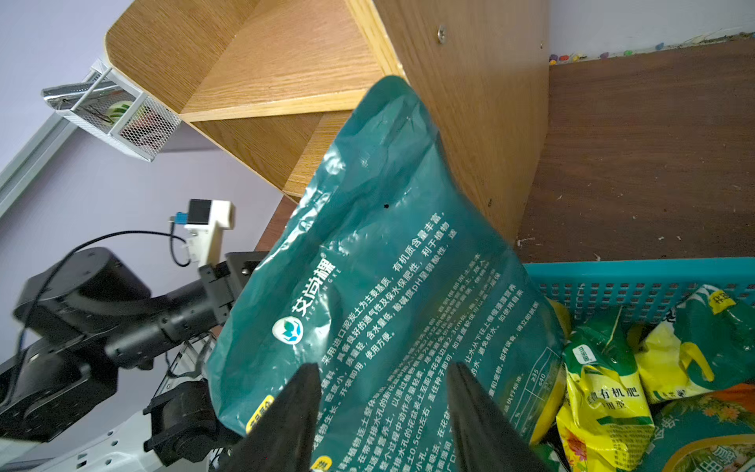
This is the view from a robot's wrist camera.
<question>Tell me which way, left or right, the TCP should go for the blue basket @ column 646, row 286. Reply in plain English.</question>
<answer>The answer is right.</answer>
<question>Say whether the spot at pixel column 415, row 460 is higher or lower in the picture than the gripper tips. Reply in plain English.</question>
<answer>In the picture, the spot at pixel column 415, row 460 appears lower than the gripper tips.</answer>
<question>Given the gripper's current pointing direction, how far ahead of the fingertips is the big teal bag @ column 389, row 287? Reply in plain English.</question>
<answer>5.7 centimetres from the fingertips.</answer>
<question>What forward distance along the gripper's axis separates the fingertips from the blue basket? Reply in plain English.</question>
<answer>About 12.6 centimetres, forward only.</answer>
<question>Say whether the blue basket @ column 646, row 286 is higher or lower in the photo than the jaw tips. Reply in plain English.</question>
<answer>In the photo, the blue basket @ column 646, row 286 appears higher than the jaw tips.</answer>
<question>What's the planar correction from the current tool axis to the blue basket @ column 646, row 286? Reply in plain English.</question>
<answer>The gripper should go 23.3 centimetres right and 5.6 centimetres down.</answer>
